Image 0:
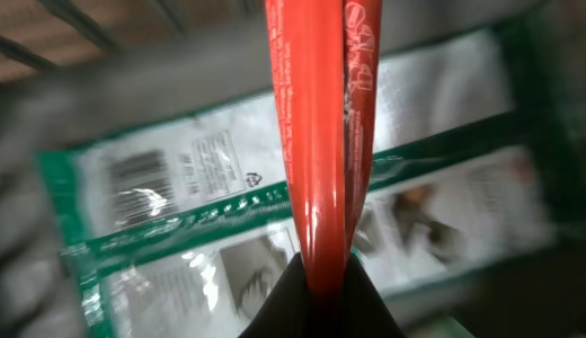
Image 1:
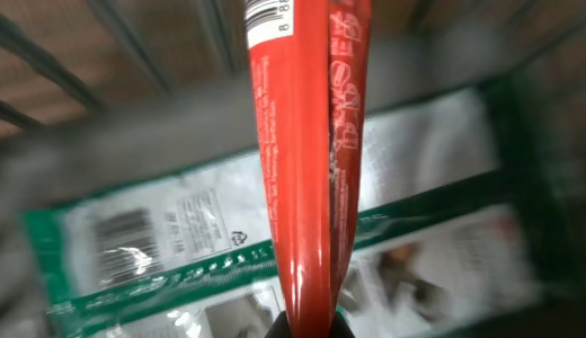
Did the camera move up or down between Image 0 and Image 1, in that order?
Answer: up
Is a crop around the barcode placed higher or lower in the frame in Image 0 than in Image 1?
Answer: higher
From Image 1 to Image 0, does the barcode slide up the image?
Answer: yes
